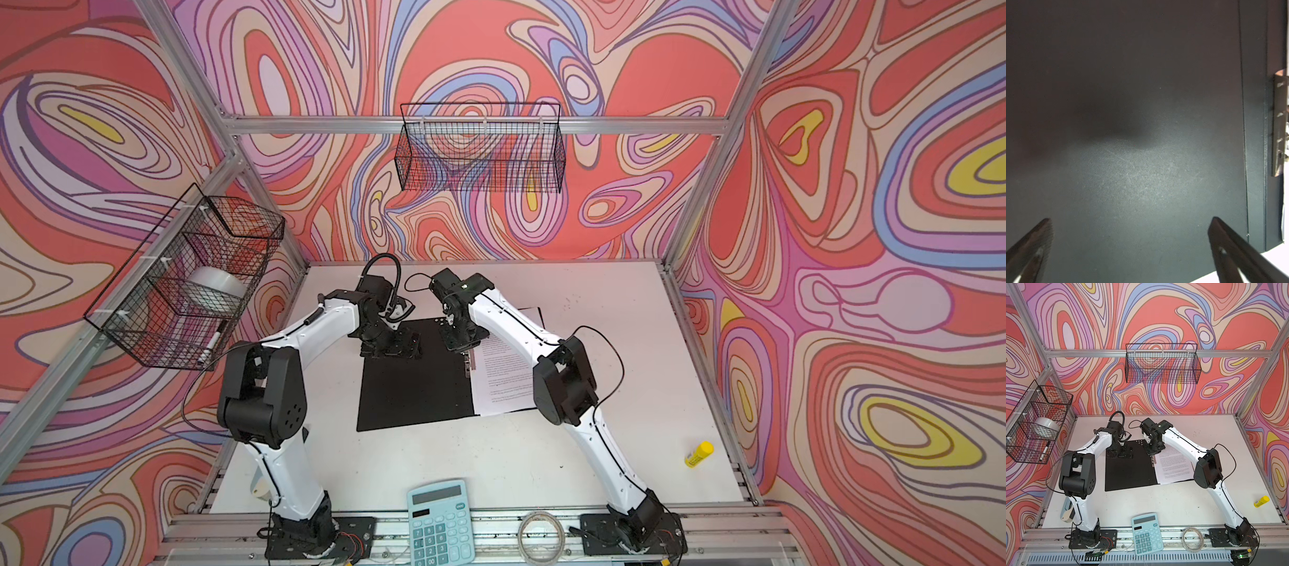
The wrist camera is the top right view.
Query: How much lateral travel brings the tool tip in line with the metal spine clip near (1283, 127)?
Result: Roughly 15.2 centimetres to the right.
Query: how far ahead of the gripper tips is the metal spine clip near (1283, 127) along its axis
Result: Approx. 7.8 centimetres.
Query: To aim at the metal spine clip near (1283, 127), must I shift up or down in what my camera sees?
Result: It's up.
